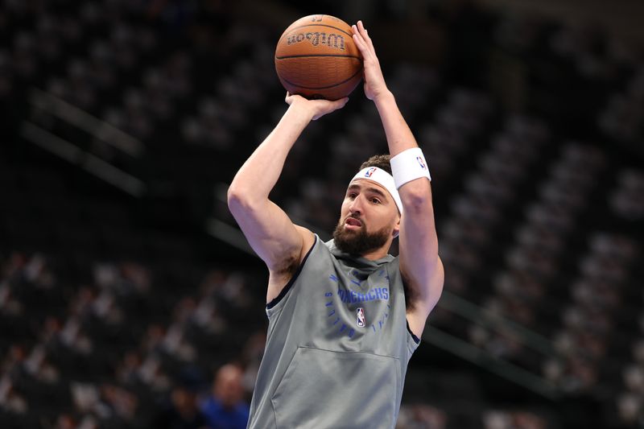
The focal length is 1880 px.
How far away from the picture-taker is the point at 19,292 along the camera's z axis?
1850cm

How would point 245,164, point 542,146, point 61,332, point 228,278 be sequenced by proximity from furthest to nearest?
point 542,146 > point 228,278 > point 61,332 > point 245,164

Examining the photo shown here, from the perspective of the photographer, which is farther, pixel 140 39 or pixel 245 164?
pixel 140 39

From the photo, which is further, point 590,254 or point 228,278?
point 590,254

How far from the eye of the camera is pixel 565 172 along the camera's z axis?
29.2 metres

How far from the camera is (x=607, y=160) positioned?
3062 cm

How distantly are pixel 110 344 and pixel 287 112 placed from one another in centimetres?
1281

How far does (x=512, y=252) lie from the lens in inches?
1006

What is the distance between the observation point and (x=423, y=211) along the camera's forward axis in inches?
231

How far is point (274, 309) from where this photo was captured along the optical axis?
5883mm

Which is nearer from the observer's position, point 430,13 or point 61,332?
point 61,332

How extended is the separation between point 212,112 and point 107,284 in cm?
622

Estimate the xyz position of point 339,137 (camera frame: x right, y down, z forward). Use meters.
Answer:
(0.25, -1.12, 27.12)

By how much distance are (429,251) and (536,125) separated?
25416 millimetres

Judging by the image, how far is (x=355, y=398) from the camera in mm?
5617

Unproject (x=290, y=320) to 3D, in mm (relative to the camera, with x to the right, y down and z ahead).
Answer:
(-98, 328, 5789)

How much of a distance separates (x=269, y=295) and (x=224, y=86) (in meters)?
20.9

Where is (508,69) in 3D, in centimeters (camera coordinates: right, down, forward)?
(339, -264, 3416)

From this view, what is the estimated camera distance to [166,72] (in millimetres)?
25734

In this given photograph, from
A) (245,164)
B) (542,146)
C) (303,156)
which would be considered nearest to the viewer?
(245,164)

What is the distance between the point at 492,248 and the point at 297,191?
3.07 metres

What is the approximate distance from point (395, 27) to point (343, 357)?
29.3 meters

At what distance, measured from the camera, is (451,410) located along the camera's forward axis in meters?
19.3
